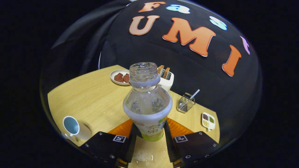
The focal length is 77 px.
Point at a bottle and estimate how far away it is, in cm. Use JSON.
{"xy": [147, 103], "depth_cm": 8.0}
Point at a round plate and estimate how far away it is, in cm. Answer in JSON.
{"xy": [119, 83], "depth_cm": 46.8}
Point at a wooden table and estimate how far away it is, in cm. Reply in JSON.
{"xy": [93, 100], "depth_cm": 30.3}
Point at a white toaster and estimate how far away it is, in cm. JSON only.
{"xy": [166, 80], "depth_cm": 34.5}
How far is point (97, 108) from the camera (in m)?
0.273
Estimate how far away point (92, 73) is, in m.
0.514
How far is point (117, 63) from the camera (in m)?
0.746
